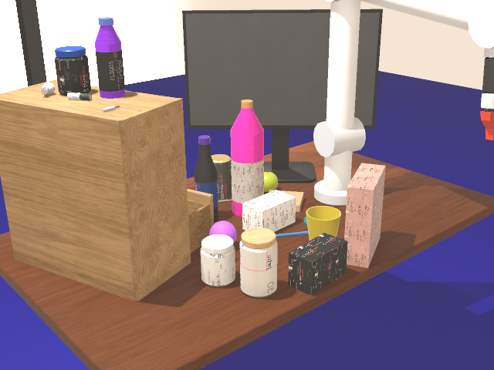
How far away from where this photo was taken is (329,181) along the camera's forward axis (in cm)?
173.4

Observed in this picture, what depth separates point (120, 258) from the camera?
1264 millimetres

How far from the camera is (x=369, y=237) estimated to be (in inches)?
54.07

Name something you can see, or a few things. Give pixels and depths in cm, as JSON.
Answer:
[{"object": "box", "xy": [363, 213], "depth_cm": 135.8}]

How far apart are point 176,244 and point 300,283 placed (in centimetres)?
28.8

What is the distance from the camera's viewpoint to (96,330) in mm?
1193

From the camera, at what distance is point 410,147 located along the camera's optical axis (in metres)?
4.34

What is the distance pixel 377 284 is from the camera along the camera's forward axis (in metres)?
2.65

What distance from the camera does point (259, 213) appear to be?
5.025 feet

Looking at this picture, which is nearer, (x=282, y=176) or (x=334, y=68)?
(x=334, y=68)

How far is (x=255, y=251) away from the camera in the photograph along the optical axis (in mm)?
1249

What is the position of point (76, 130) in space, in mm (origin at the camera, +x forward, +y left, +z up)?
(1204, 333, 106)

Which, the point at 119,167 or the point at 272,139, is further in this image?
the point at 272,139

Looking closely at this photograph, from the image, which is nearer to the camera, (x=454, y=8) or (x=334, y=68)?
(x=454, y=8)

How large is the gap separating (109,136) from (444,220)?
3.052 ft

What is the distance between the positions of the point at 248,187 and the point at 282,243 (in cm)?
19.7

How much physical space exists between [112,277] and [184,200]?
0.23 meters

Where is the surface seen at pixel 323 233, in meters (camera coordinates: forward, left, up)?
(1.390, -0.174, -0.109)
